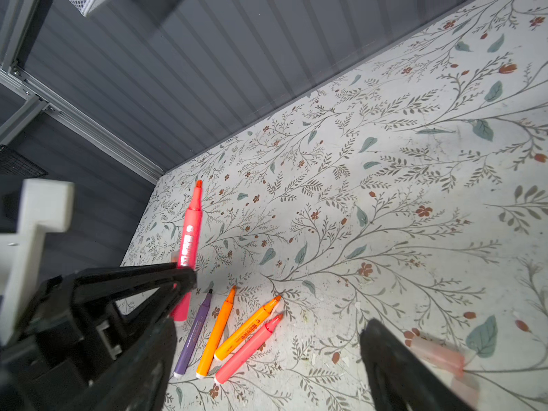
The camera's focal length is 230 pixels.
**Between the spot at x=74, y=387 and the spot at x=437, y=84, how much farther out is the latter? Give it in centimetres. Tell me briefly.**
The spot at x=437, y=84 is farther from the camera than the spot at x=74, y=387 by 20.1 cm.

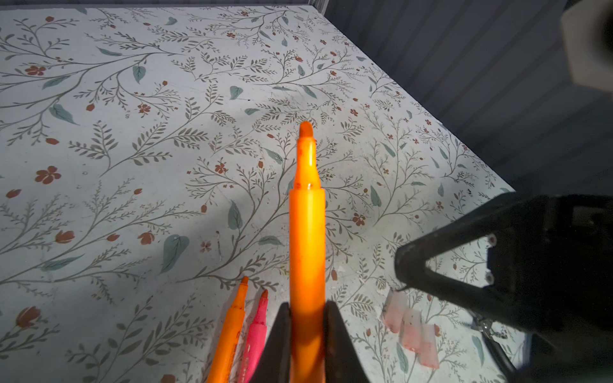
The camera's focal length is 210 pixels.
**Between the spot at x=488, y=296 and the spot at x=234, y=129, how much farther out is the latter? Give it in centimetres. Tell me briefly.**
The spot at x=234, y=129 is farther from the camera than the spot at x=488, y=296 by 17.2 cm.

